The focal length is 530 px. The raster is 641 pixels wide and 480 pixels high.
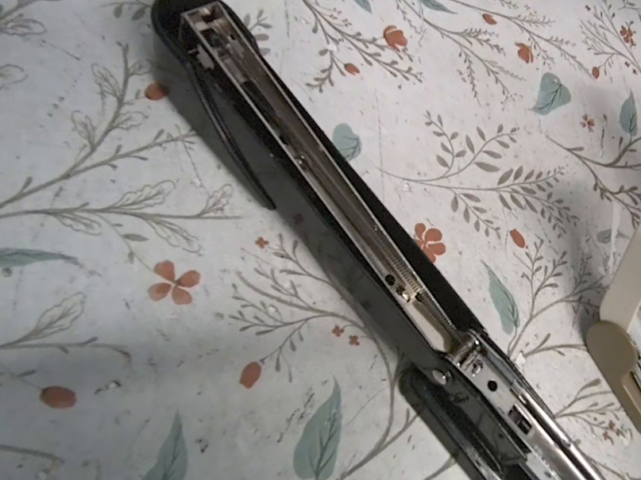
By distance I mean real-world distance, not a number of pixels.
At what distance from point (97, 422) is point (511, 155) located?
0.633ft

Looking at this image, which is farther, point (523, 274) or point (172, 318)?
point (523, 274)

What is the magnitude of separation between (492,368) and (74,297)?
0.13 m

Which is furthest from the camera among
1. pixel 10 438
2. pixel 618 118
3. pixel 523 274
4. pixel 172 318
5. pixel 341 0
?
pixel 618 118

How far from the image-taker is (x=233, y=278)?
0.20 m

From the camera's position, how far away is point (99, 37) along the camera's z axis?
21.8 cm

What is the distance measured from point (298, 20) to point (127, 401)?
0.15 metres

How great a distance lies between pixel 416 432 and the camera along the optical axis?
19.3cm

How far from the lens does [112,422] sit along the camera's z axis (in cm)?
17.5

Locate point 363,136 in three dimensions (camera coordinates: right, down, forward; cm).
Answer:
(2.0, -4.0, 23.3)

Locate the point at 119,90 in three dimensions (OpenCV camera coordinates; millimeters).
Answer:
(-61, -45, 212)

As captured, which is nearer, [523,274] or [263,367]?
[263,367]

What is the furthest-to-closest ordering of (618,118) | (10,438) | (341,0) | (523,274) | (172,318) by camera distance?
(618,118) → (341,0) → (523,274) → (172,318) → (10,438)

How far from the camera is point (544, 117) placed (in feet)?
0.88

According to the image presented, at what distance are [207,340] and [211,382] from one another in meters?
0.01

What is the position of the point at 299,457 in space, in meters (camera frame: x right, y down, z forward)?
(-0.006, 0.067, 0.181)

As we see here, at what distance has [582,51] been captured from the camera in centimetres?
29.6

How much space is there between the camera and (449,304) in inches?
7.36

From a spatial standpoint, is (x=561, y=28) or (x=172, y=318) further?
(x=561, y=28)

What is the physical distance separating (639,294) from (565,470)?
76 mm

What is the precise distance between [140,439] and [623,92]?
29.6cm

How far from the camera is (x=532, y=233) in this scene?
0.786 feet

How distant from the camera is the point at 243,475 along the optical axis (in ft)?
0.58
